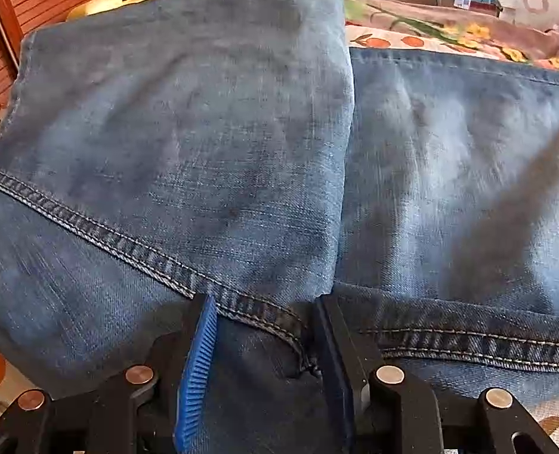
- Estimate how far from the lens the spot at pixel x=435, y=97 is. Use a full sentence.
- The range from the camera to the spot at pixel x=435, y=97 is 0.234 m.
- Next, the distance between the spot at pixel x=391, y=348 and the spot at pixel x=434, y=152. Use a full sentence.
- From the spot at pixel x=391, y=348 to the spot at pixel x=434, y=152 it is 0.126 m.
- For this image, is the spot at pixel x=437, y=241 less than 0.11 m away from the camera? True or false?
- False
- Is the spot at pixel x=265, y=311 in excess of 0.09 m from the lens? True or false?
- True
